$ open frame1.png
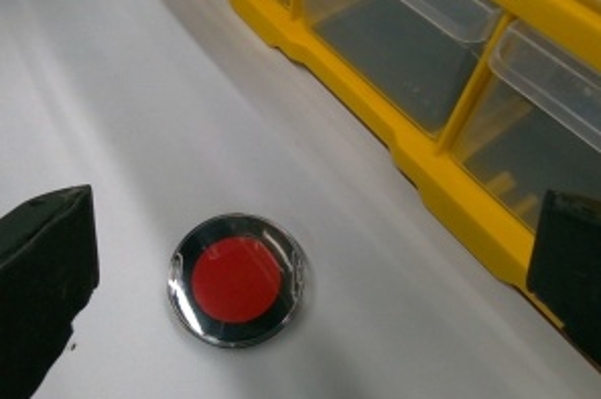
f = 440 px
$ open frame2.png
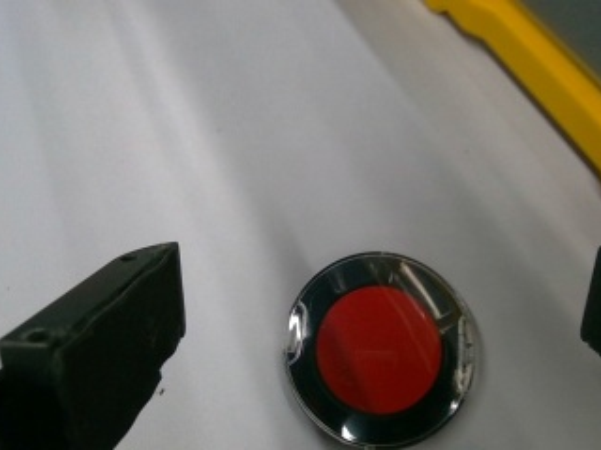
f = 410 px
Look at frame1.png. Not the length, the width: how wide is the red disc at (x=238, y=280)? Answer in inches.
Around 1.6 inches
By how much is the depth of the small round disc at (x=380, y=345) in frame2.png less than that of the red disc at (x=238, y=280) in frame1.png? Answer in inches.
2.6 inches
